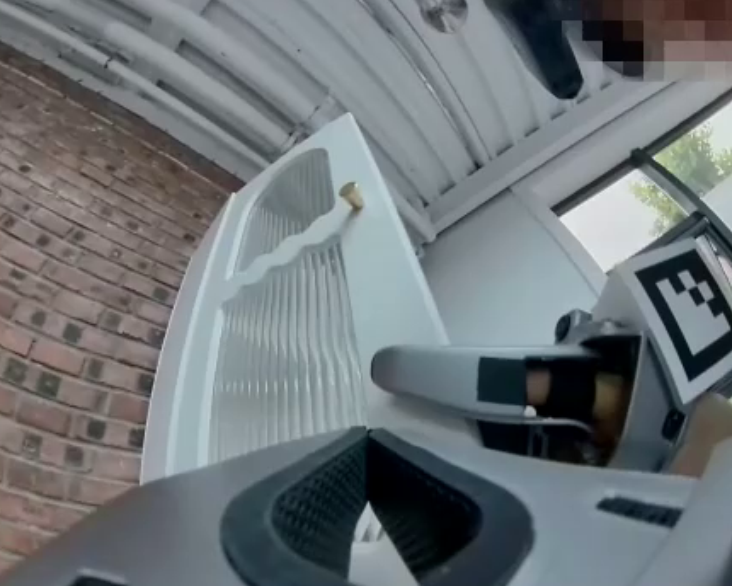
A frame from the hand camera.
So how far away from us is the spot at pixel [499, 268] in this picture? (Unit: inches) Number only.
56.1
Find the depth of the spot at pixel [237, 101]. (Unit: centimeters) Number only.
82.3
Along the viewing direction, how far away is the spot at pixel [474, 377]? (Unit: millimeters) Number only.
100
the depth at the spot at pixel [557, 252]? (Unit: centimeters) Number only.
121.8
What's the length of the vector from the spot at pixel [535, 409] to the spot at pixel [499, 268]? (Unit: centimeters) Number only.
153.1
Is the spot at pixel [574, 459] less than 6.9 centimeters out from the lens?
No
